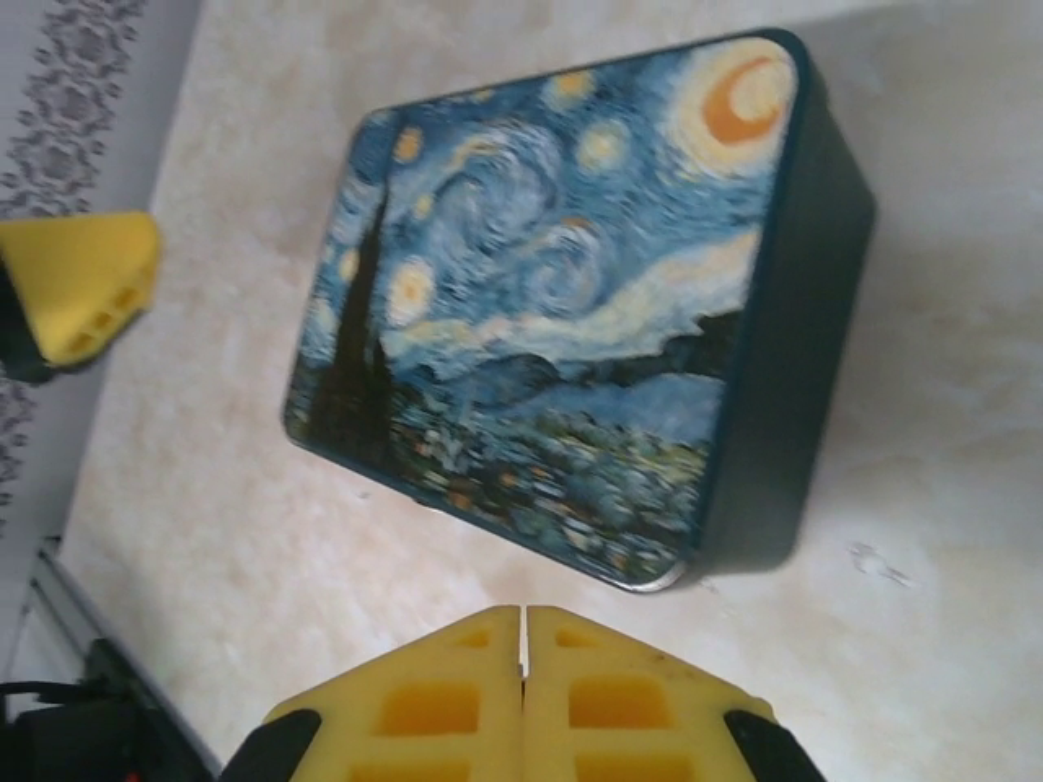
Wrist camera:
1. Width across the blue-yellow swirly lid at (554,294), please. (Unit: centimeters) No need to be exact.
13 centimeters
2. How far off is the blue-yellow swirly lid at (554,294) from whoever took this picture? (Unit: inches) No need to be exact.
7 inches
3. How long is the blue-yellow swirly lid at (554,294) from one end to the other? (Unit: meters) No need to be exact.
0.18 meters
